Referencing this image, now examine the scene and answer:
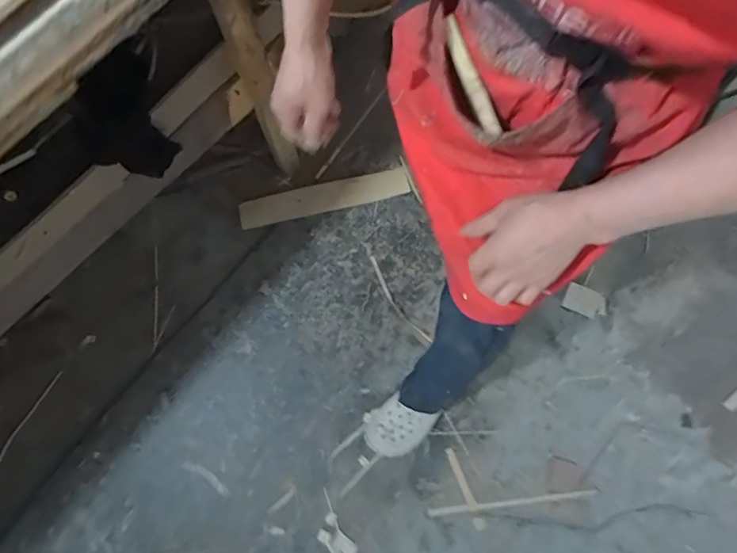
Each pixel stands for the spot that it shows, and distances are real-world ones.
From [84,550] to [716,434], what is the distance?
4.491ft

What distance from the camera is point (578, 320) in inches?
44.50

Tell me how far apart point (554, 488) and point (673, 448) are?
0.269 meters

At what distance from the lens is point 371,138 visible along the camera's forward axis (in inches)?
50.20

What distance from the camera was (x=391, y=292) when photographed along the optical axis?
1187mm

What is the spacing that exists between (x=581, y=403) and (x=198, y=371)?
0.877 m

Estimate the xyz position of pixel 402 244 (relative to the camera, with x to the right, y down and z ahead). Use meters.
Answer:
(0.086, -0.080, 1.212)

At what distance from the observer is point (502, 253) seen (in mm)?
529

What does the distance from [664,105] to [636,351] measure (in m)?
0.825

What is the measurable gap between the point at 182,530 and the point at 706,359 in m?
1.217

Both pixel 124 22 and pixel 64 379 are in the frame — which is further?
pixel 64 379

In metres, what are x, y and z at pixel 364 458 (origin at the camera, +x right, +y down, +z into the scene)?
(-0.010, 0.404, 1.078)

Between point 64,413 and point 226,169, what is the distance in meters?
0.690

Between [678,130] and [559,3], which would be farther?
[678,130]

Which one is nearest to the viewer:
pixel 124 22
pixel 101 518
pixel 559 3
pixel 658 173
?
pixel 559 3

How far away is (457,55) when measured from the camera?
1.483 feet

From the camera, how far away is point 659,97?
1.318 feet

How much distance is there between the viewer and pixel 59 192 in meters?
0.840

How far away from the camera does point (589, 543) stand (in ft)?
3.228

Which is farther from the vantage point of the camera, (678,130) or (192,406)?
(192,406)

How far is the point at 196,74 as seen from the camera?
88.0 centimetres

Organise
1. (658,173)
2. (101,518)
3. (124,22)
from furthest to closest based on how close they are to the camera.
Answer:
(101,518), (124,22), (658,173)

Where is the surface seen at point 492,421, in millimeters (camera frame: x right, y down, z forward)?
(278, 326, 1088)
